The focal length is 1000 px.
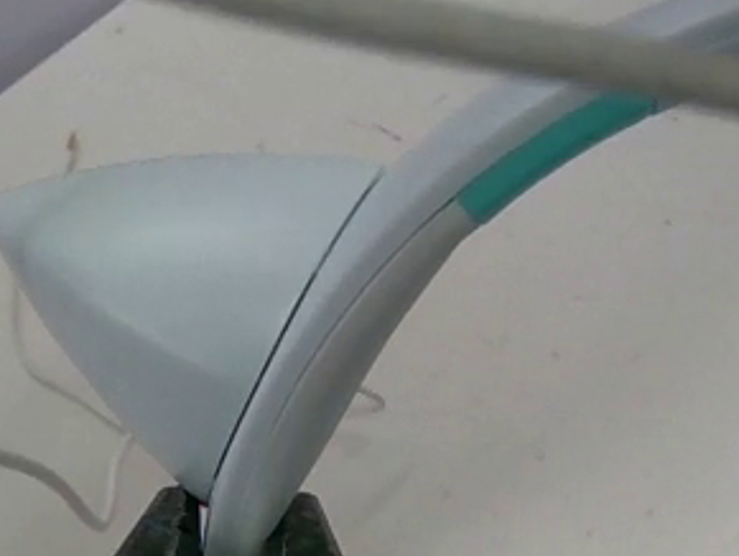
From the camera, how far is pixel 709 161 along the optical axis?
0.477 m

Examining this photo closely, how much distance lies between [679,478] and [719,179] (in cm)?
14.9

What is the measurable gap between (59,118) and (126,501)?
0.265m

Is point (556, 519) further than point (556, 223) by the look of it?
No

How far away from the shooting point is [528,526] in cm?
38.9

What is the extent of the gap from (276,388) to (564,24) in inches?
17.72

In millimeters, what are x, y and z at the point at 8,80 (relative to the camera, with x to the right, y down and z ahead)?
(-230, -125, 638)

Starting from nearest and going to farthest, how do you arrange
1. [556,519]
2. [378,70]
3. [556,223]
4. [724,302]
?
[556,519]
[724,302]
[556,223]
[378,70]

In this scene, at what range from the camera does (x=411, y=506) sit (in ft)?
1.325

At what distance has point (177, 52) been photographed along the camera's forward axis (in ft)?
1.999

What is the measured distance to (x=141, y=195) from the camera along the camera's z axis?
130mm

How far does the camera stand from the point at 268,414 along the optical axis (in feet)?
0.385

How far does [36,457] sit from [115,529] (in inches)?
2.44

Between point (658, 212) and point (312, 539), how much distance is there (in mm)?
377

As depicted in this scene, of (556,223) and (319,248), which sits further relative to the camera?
(556,223)

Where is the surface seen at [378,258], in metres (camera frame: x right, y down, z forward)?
(0.001, -0.002, 0.114)

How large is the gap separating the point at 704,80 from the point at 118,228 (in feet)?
0.232

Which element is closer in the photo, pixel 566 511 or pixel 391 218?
pixel 391 218

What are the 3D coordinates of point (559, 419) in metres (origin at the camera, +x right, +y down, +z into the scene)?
(0.077, 0.059, 0.414)

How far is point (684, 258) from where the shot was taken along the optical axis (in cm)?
44.8

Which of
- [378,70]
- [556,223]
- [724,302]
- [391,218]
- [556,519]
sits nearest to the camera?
[391,218]

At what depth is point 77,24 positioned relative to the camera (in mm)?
651

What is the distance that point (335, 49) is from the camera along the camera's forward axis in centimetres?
57.5
